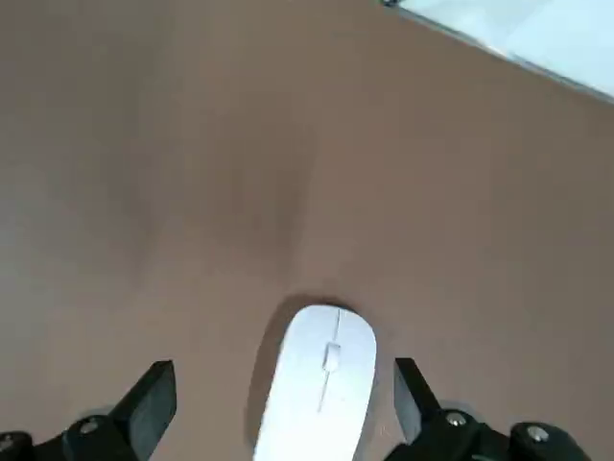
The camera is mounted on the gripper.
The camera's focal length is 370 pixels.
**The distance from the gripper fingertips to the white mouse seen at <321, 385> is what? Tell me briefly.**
Straight-line range from the fingertips to the white mouse seen at <321, 385>: 7 centimeters.

